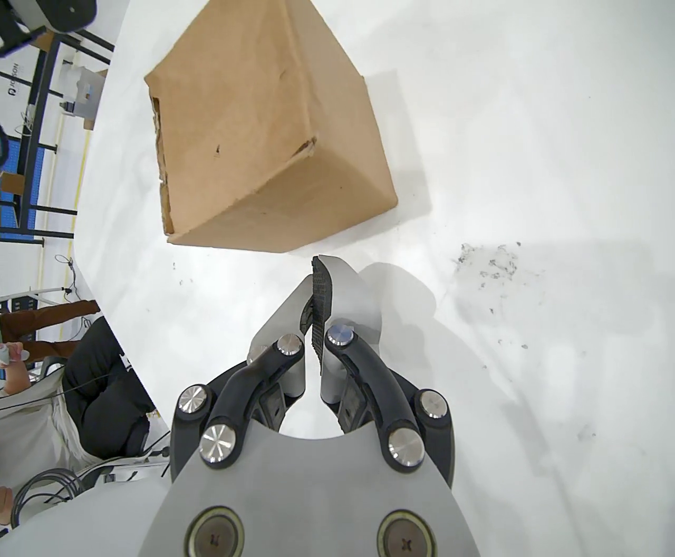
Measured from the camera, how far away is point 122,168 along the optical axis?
315 millimetres

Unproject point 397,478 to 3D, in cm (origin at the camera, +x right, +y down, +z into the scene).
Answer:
(1.6, 4.5, 5.2)

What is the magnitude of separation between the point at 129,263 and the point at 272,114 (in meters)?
0.313

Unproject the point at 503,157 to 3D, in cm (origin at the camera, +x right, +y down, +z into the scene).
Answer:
(7.7, -4.8, 10.2)

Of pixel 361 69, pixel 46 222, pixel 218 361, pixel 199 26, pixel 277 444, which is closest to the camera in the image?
pixel 277 444

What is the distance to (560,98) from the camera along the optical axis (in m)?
0.091

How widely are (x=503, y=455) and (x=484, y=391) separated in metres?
0.028

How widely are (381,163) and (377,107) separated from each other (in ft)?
0.138

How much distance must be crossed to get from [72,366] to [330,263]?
1.166 m

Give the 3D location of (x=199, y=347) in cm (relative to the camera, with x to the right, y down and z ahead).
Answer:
(-10.6, 6.7, 21.5)

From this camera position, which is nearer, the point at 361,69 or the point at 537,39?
the point at 537,39

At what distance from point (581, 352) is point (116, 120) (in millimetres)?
508

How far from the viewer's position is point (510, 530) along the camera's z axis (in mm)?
95

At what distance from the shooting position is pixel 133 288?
290 millimetres

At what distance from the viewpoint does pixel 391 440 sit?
2.27 inches

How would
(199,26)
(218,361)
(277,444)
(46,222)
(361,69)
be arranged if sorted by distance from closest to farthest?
(277,444)
(199,26)
(361,69)
(218,361)
(46,222)

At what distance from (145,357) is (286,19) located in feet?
1.053

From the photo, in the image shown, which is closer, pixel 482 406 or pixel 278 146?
pixel 278 146

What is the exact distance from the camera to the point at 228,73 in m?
0.083

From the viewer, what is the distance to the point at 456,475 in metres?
0.108

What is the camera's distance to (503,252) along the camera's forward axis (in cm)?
10.2

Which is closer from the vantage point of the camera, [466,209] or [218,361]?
[466,209]

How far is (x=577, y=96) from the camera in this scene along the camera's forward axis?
0.088 metres
